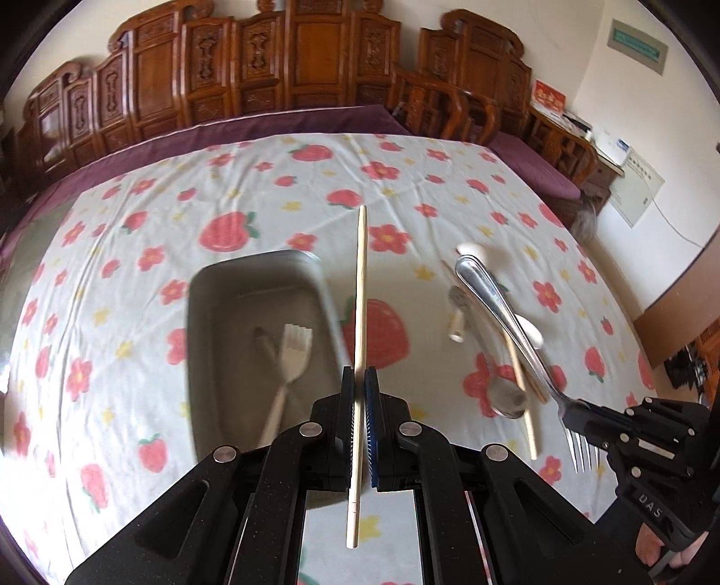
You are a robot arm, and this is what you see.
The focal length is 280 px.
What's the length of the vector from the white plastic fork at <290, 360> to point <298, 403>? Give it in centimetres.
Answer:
About 3.8 cm
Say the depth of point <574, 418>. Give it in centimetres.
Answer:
About 12.8 cm
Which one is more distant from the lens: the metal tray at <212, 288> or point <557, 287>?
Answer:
Point <557, 287>
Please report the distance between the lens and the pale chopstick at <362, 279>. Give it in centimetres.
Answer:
About 14.9 cm
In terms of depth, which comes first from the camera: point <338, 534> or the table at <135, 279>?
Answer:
Point <338, 534>
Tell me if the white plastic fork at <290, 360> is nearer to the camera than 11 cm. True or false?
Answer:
False
